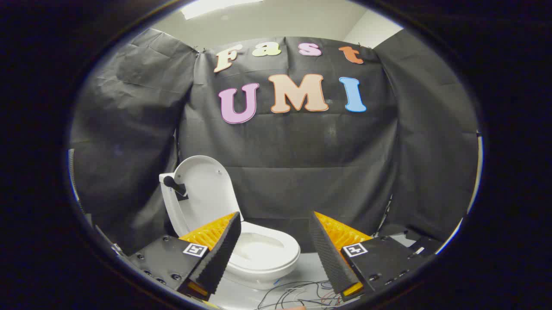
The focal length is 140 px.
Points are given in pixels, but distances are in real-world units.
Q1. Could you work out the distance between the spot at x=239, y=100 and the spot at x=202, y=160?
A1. 51.6 cm

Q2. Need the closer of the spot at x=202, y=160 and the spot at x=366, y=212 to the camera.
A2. the spot at x=202, y=160

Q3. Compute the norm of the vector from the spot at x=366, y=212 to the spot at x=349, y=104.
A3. 81.9 cm

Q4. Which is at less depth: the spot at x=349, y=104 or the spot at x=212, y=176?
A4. the spot at x=212, y=176

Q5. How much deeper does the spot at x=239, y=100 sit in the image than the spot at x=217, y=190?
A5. 17.4 cm

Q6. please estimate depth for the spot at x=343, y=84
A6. 71.7 cm

